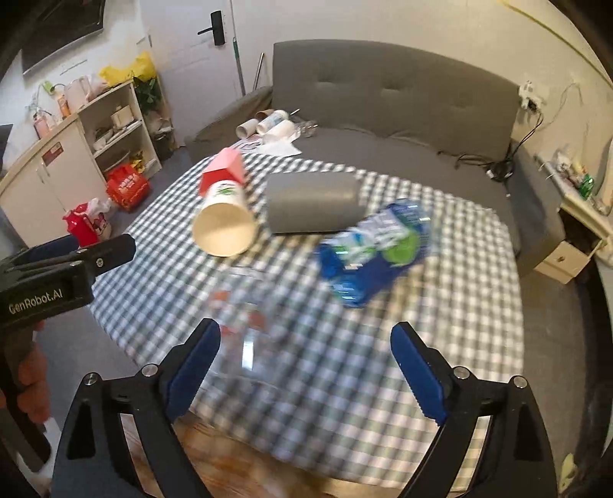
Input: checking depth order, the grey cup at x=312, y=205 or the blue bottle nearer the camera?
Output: It's the blue bottle.
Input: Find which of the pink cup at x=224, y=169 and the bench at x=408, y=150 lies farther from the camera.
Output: The bench is deeper.
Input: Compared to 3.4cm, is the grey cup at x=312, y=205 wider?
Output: yes
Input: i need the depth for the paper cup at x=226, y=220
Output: Its depth is about 24.9cm.
